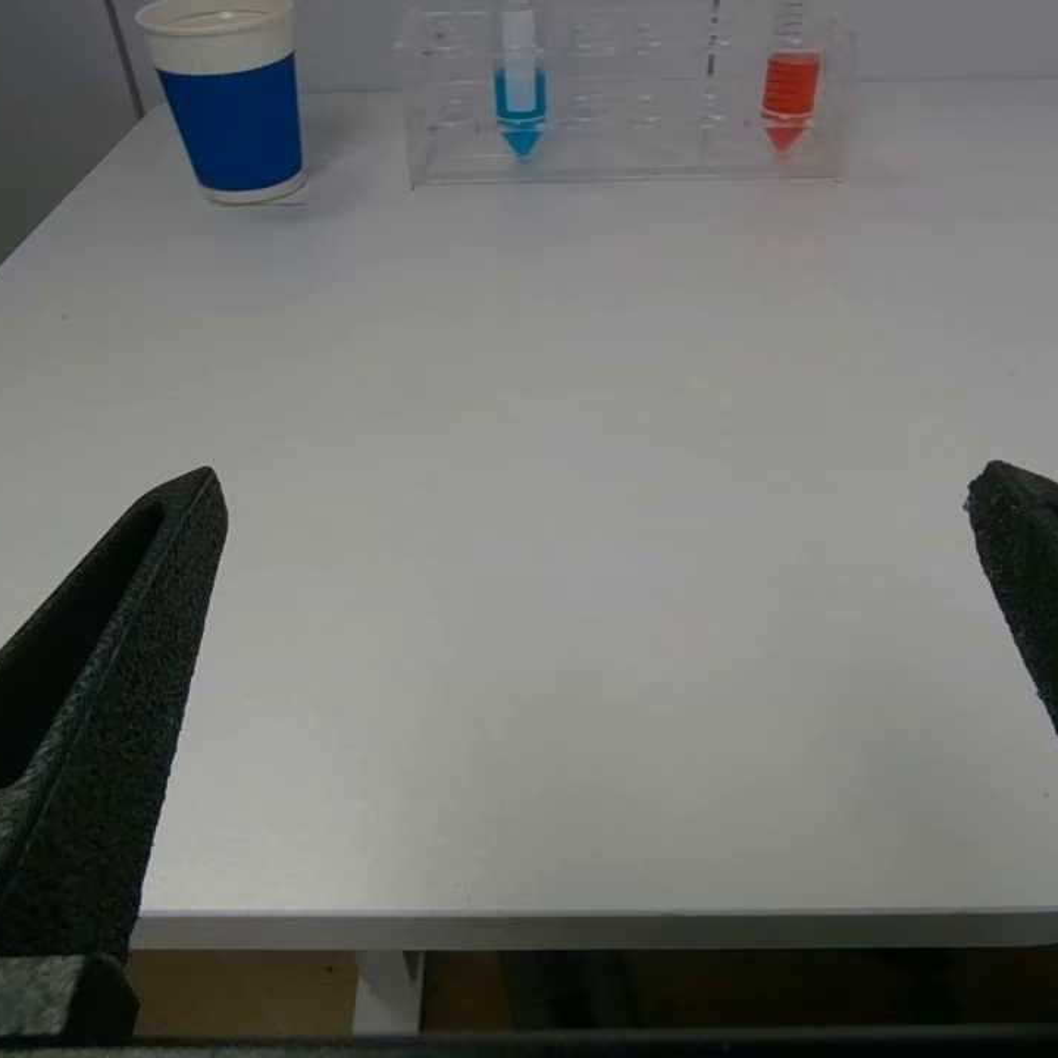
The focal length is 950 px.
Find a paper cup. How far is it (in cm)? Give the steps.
Location: (240, 137)
Edge pixels: (169, 104), (296, 96)
Size in pixels = sqrt((296 - 169)^2 + (104 - 96)^2) = 127 px
Real size ≈ 6.4 cm
Depth = focal length * real size / size in pixels = 950 * 6.4 / 127 = 47.9 cm
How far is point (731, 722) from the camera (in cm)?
25.5
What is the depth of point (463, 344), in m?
0.40
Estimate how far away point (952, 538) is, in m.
0.30
